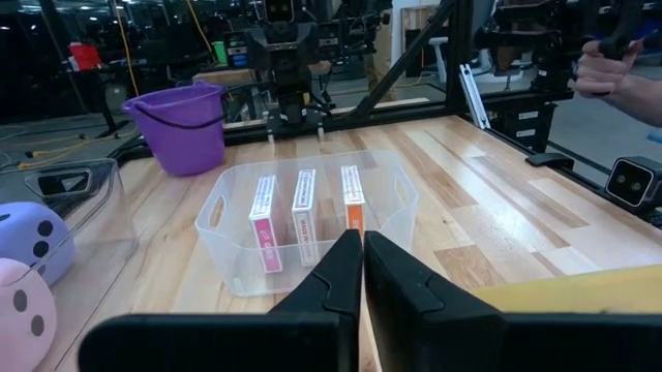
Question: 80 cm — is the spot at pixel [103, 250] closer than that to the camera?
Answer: yes

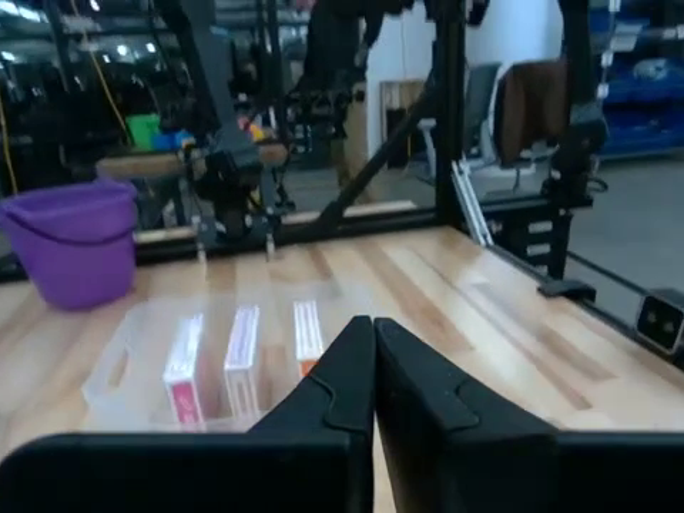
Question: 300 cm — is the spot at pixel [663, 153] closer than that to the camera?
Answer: no

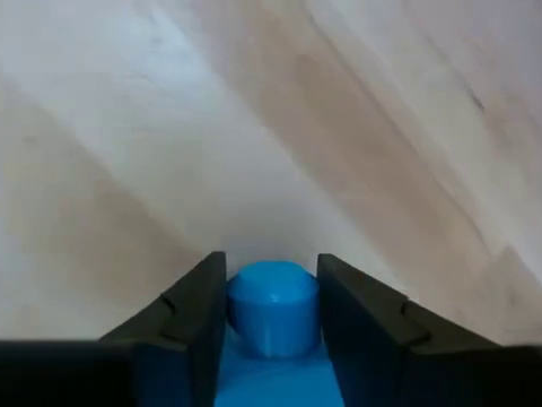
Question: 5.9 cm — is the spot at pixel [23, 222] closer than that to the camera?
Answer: no

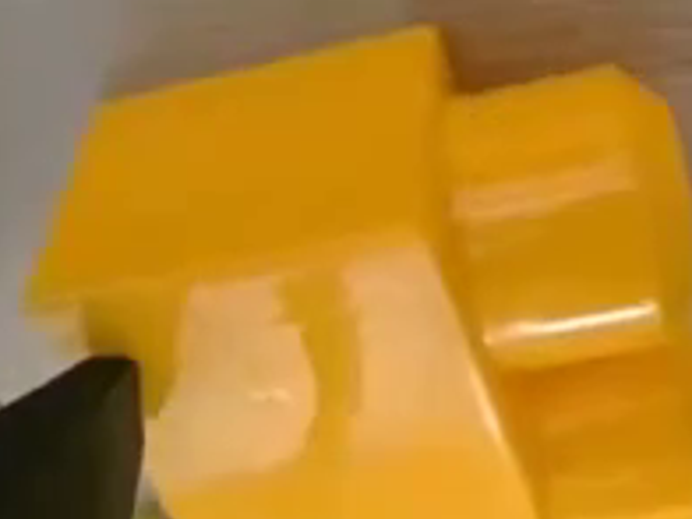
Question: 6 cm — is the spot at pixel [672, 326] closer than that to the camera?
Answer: no

